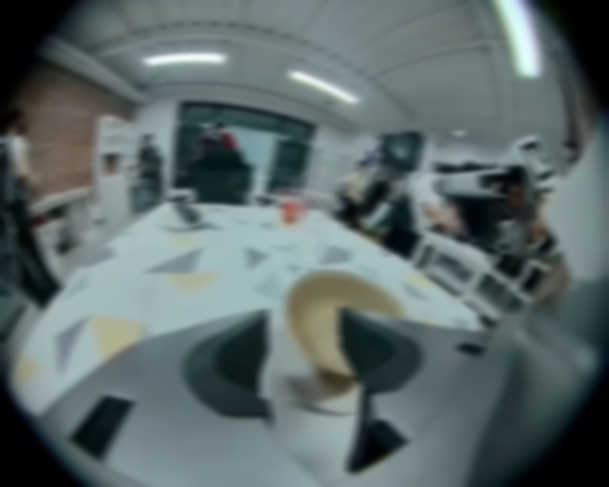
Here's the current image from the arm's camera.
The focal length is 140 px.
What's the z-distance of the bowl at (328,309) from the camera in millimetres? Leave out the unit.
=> 159
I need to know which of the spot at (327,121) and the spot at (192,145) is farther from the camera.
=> spot at (327,121)
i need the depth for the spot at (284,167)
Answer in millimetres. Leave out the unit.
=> 3778
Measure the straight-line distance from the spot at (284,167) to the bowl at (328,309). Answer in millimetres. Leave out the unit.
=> 4238
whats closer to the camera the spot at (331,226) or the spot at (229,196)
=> spot at (331,226)
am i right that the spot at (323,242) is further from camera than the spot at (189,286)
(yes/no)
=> Yes
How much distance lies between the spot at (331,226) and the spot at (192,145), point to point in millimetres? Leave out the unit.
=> 4130
